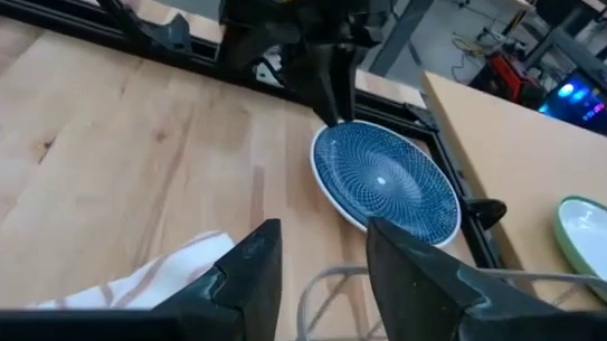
The distance between the lens and point x=131, y=197 is 36.6 centimeters.
Taking depth into account, point x=198, y=205 and point x=301, y=167 are 16.1 centimeters apart.
Point x=91, y=246 and point x=301, y=167 differ in depth, and the closer of them is point x=91, y=246.
Between point x=254, y=136 and point x=77, y=201, the more distant from the lens is point x=254, y=136.
The distance between the lens and point x=198, y=205 is 39.3 centimeters.
